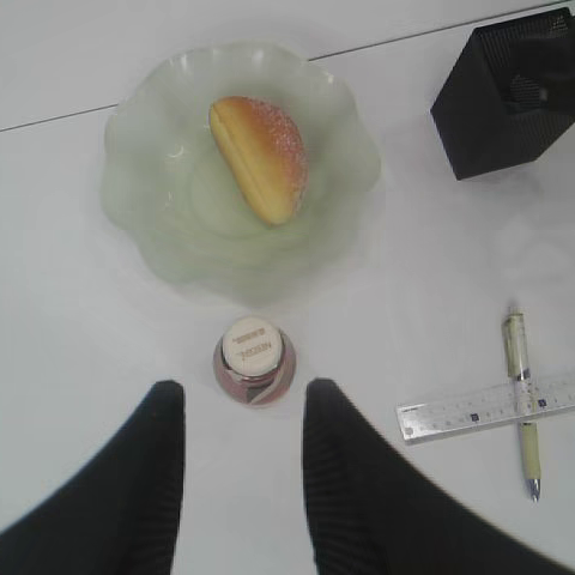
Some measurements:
The alignment correction needed for the perforated black pen holder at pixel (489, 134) in the end effector's frame is 181 millimetres to the right and 8 millimetres up.
The remaining forward travel before the fingers are even with the perforated black pen holder is 338 millimetres.
